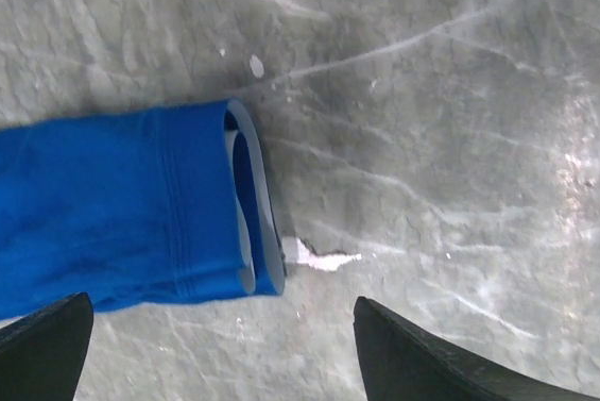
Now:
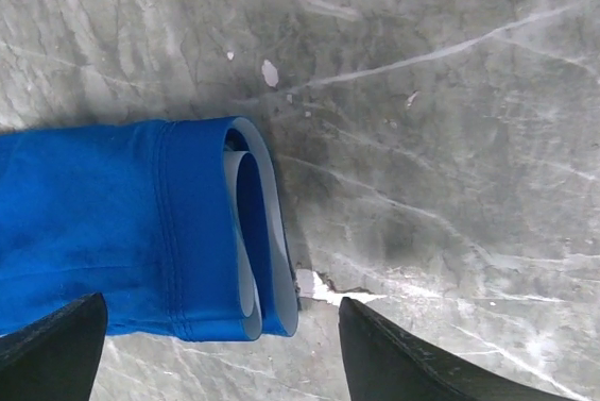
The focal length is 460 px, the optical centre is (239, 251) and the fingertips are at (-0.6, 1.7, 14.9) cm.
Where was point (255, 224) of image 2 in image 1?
[247, 198]
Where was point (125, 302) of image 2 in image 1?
[134, 266]
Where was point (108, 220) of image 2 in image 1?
[116, 197]
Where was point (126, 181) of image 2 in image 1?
[135, 159]
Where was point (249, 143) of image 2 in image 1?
[240, 125]
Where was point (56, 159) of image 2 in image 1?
[67, 144]
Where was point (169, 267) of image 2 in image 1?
[176, 232]
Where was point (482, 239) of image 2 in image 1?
[436, 199]
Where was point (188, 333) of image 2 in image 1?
[191, 294]
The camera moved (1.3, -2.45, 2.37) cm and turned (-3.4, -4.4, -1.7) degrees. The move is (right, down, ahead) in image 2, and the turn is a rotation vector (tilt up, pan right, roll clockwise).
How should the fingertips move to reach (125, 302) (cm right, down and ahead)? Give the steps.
Same point in image 1: (134, 266)
Lens distortion: small
With the camera's turn undone = (134, 266) rotated by (3.4, 4.4, 1.7) degrees = (171, 236)
Disparity in y = 236 - 302 = -66 px
Pixels from centre = 236 - 251 = -15 px
Depth = (focal length * move down - pixels from centre * move ahead) / disparity = (460 * (-2.45) - (-15) * 2.37) / (-66) = (-1127 - (-35.55)) / (-66) = -1091.45 / (-66) = 16.5 cm
Right of the camera = (x - centre x) * depth / focal length = (125 - 239) * 16.5 / 460 = -4.1 cm
Down from the camera = (y - centre y) * depth / focal length = (302 - 251) * 16.5 / 460 = 1.8 cm
From the fingertips = (right, down, depth) - fingertips = (-4.1, 1.8, 16.5) - (-0.6, 1.7, 14.9) = (-3.5, 0.1, 1.6) cm
Is that point where the fingertips would close? maybe
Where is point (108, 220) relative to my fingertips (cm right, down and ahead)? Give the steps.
Same point in image 1: (116, 197)
Lens distortion: small
With the camera's turn undone = (116, 197) rotated by (3.4, 4.4, 1.7) degrees = (154, 167)
Disparity in y = 167 - 220 = -53 px
Pixels from centre = 167 - 251 = -84 px
Depth = (focal length * move down - pixels from centre * move ahead) / disparity = (460 * (-2.45) - (-84) * 2.37) / (-53) = (-1127 - (-199.08)) / (-53) = -927.92 / (-53) = 17.5 cm
Right of the camera = (x - centre x) * depth / focal length = (108 - 239) * 17.5 / 460 = -5.0 cm
Down from the camera = (y - centre y) * depth / focal length = (220 - 251) * 17.5 / 460 = -1.2 cm
From the fingertips = (right, down, depth) - fingertips = (-5.0, -1.2, 17.5) - (-0.6, 1.7, 14.9) = (-4.4, -2.9, 2.6) cm
Is that point where the fingertips would close? no
